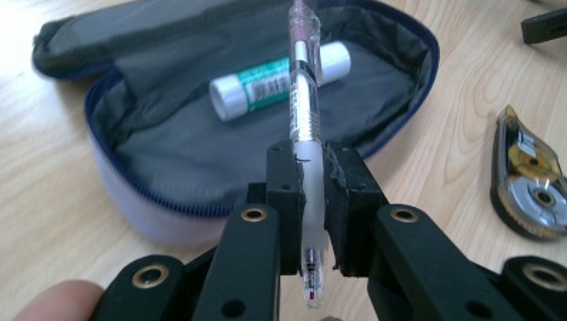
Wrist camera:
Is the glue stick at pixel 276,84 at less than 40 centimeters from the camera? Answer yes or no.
yes

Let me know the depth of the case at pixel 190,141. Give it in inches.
7.3 inches

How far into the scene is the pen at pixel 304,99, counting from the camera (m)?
0.124 meters

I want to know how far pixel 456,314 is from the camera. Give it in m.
0.046 meters

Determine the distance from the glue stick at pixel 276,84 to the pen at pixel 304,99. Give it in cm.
7.4 centimeters

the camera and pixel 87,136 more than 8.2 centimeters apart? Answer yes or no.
yes

